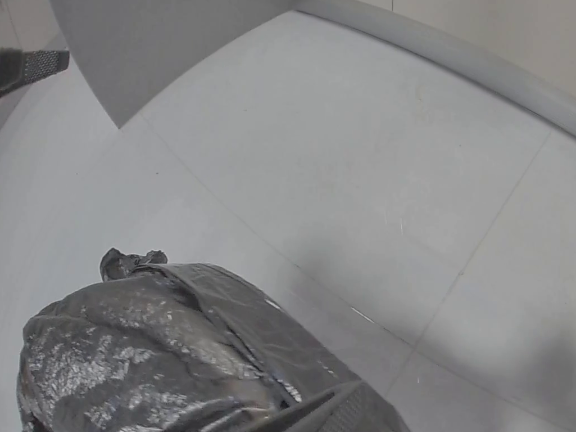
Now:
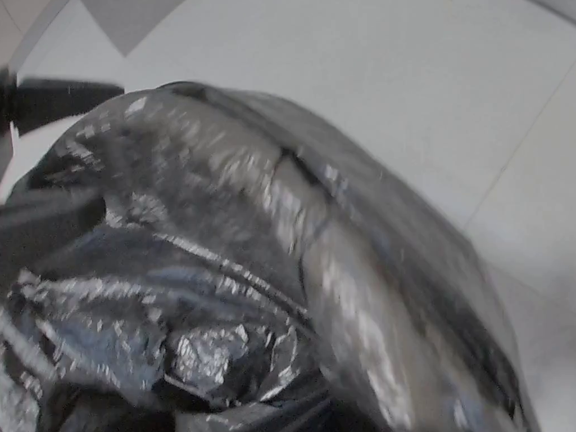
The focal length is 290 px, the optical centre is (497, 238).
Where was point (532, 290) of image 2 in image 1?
[488, 389]
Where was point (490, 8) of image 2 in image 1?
[456, 105]
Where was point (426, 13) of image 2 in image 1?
[395, 114]
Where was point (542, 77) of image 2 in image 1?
[502, 176]
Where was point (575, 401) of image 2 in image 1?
out of view
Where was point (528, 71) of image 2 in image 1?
[488, 170]
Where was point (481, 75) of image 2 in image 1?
[443, 178]
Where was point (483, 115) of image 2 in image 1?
[444, 219]
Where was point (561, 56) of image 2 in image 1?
[521, 152]
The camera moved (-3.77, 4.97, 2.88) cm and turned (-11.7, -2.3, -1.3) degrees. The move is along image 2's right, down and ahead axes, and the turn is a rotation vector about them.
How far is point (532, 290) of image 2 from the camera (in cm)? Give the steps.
Same point in image 1: (488, 389)
Lens distortion: too large to triangulate
Depth by eye ≈ 31.2 cm
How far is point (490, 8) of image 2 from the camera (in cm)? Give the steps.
Same point in image 1: (456, 105)
Lens distortion: too large to triangulate
Depth by eye ≈ 41.4 cm
